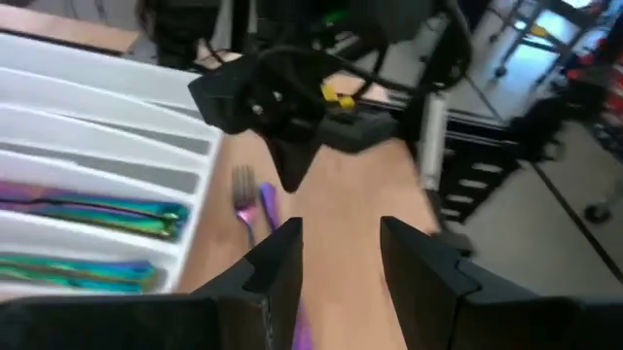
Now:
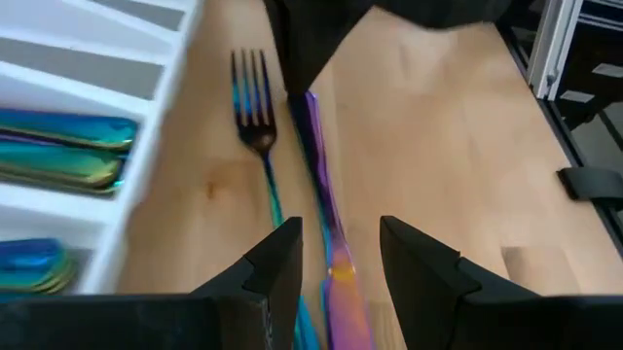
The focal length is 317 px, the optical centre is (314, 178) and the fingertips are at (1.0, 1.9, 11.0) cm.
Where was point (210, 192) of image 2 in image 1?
[218, 242]
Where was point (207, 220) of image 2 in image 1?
[216, 257]
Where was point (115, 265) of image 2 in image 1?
[177, 277]
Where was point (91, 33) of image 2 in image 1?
[156, 156]
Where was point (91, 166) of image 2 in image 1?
[162, 227]
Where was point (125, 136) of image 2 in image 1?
[180, 212]
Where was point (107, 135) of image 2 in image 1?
[169, 212]
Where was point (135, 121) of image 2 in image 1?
[186, 205]
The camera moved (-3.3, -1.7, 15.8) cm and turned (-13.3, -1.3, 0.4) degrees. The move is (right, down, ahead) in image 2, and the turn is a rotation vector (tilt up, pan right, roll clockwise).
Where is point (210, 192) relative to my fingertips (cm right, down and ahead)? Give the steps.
Match in image 1: (218, 242)
Lens distortion: small
Without the rotation = (218, 242) rotated by (13.3, 1.3, -0.4) degrees = (228, 168)
Parallax in y = 168 − 192 = -24 px
Pixels from centre = 168 − 178 = -10 px
Depth = (focal length × move down − pixels from centre × move ahead) / parallax = (317 × (-1.7) − (-10) × 15.8) / (-24) = (-538.9 − (-158)) / (-24) = -380.9 / (-24) = 15.9 cm
Right of the camera = (x − centre x) × depth / focal length = (210 − 314) × 15.9 / 317 = -5.2 cm
Down from the camera = (y − centre y) × depth / focal length = (192 − 178) × 15.9 / 317 = 0.7 cm
From the fingertips = (right, down, depth) − fingertips = (-5.2, 0.7, 15.9) − (1.0, 1.9, 11.0) = (-6.2, -1.2, 4.9) cm
Would closing now pinch that exact spot? no
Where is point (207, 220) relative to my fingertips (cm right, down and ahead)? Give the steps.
Match in image 1: (216, 257)
Lens distortion: small
Without the rotation = (216, 257) rotated by (13.3, 1.3, -0.4) degrees = (227, 182)
Parallax in y = 182 − 220 = -38 px
Pixels from centre = 182 − 178 = 4 px
Depth = (focal length × move down − pixels from centre × move ahead) / parallax = (317 × (-1.7) − 4 × 15.8) / (-38) = (-538.9 − 63.2) / (-38) = -602.1 / (-38) = 15.8 cm
Right of the camera = (x − centre x) × depth / focal length = (207 − 314) × 15.8 / 317 = -5.3 cm
Down from the camera = (y − centre y) × depth / focal length = (220 − 178) × 15.8 / 317 = 2.1 cm
From the fingertips = (right, down, depth) − fingertips = (-5.3, 2.1, 15.8) − (1.0, 1.9, 11.0) = (-6.3, 0.2, 4.8) cm
Would closing now pinch that exact spot? no
